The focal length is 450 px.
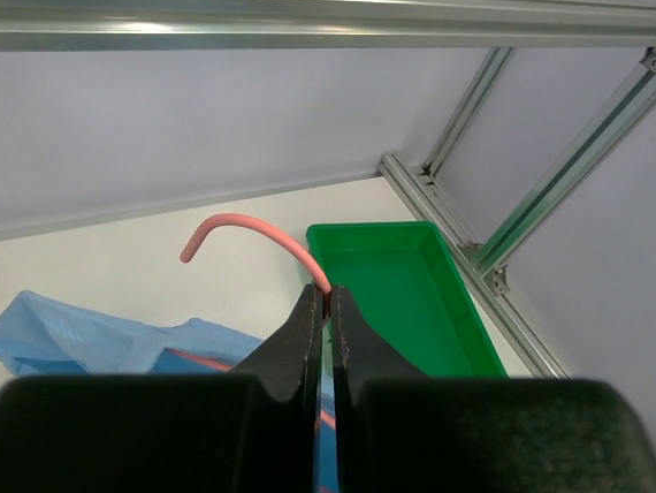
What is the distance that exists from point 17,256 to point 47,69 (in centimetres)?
27.7

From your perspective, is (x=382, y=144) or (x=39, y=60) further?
(x=382, y=144)

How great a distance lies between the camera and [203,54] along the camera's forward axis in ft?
1.883

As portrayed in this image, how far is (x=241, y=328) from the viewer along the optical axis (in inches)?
25.82

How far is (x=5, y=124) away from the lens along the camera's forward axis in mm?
536

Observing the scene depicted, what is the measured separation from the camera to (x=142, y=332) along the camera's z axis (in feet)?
1.526

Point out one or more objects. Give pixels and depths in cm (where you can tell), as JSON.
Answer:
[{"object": "green tray", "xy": [404, 294], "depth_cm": 76.7}, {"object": "pink hanger", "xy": [244, 222]}]

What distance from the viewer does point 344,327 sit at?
10.4 centimetres

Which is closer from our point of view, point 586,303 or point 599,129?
point 599,129

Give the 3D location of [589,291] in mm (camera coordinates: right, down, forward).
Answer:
(444, 77, 747)

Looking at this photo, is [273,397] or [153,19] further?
[153,19]

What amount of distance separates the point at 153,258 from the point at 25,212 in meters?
0.190

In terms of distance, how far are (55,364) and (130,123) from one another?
0.330 metres

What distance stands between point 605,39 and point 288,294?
20.39 inches

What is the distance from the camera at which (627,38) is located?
1.268ft

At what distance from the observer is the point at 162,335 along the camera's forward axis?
0.470 metres

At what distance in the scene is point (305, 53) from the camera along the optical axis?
64.1 cm

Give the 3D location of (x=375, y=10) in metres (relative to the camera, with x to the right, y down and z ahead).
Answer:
(0.028, -0.137, 0.258)
